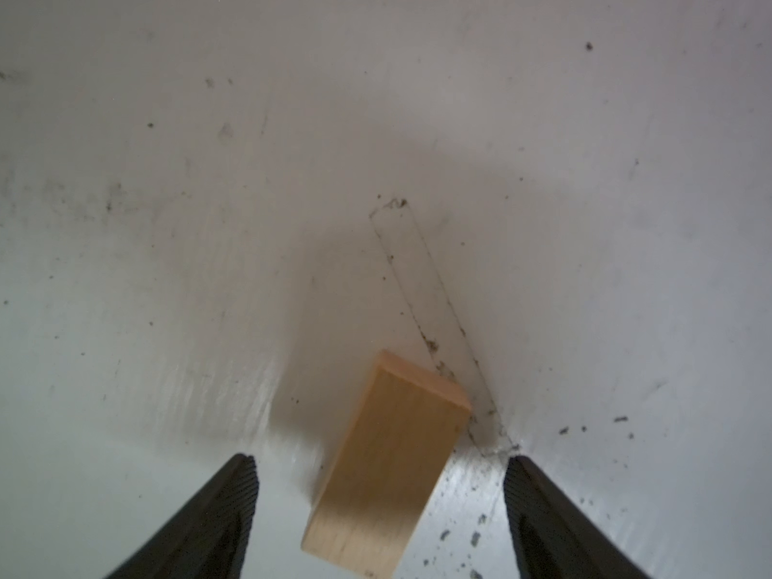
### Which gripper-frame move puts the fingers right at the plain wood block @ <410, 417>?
7 mm right / 20 mm up / 0 mm forward

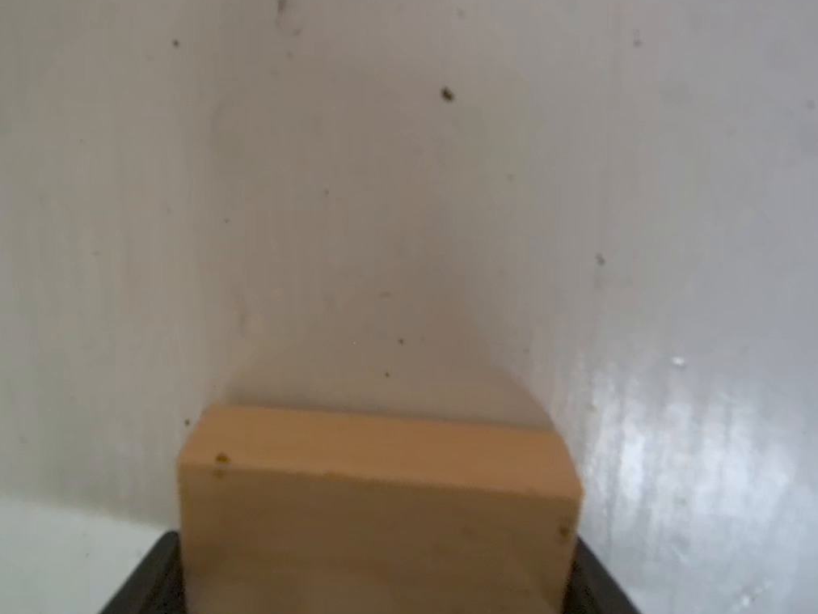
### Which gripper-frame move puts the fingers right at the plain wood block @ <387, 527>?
2 mm right / 18 mm up / 8 mm back

